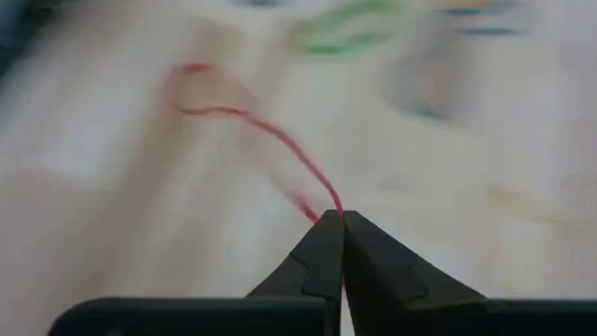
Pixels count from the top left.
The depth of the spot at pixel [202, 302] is 3.6 centimetres.
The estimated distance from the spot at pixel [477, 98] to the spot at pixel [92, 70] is 23.4 centimetres.
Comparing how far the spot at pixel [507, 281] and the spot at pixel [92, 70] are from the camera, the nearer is the spot at pixel [92, 70].
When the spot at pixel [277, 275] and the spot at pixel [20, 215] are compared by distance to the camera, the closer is the spot at pixel [277, 275].
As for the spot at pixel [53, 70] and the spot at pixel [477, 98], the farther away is the spot at pixel [477, 98].
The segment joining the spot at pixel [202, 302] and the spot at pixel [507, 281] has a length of 23.0 centimetres.
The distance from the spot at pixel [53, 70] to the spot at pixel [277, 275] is 17.2 centimetres.
